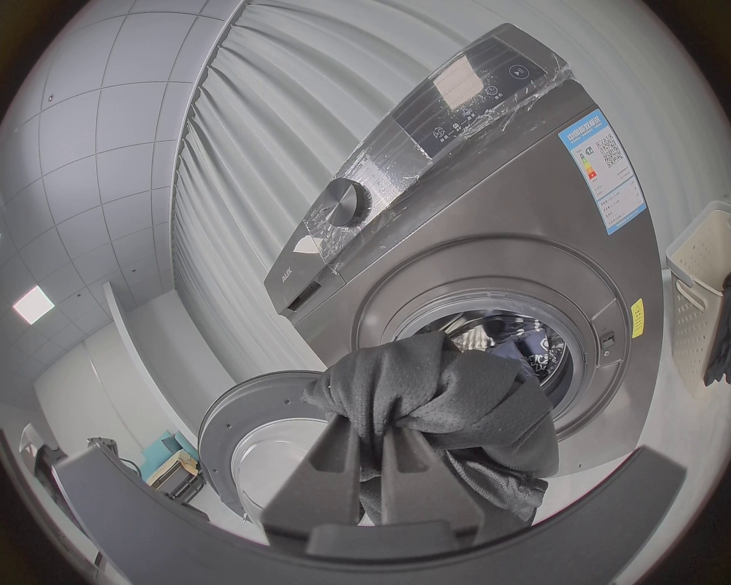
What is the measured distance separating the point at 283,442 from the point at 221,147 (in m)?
1.660

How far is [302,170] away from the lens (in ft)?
2.624

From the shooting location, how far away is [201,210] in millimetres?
1363

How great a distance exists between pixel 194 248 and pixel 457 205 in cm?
252.8

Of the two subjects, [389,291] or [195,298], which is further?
[195,298]

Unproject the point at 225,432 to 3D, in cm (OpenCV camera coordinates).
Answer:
(-26.1, 26.0, 26.9)

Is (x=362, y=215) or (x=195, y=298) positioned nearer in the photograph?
(x=362, y=215)

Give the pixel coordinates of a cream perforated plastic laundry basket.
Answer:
[699, 274]

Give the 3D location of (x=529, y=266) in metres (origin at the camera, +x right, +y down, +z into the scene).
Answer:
(0.175, -0.027, 0.174)

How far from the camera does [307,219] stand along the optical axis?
28.1 cm

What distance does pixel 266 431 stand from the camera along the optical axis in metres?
0.292

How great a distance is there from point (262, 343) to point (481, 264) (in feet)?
6.257

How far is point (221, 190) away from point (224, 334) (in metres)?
1.907

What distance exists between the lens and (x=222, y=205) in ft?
3.846

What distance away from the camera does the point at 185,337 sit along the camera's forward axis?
2.853 m

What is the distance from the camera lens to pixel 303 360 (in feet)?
4.674

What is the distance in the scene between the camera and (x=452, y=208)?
0.596 feet

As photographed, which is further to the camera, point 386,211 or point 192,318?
point 192,318
